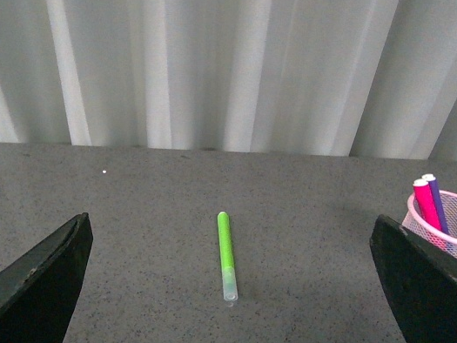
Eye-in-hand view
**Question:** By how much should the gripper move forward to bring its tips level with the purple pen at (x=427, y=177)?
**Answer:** 25.7 centimeters along the approach axis.

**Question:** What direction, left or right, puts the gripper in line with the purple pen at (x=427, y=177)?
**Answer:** Easy: right.

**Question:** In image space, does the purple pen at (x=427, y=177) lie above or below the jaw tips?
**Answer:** The purple pen at (x=427, y=177) appears above the jaw tips in the photo.

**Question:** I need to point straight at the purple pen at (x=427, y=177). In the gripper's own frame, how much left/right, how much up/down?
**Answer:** It's 26.1 centimeters to the right and 15.3 centimeters down.

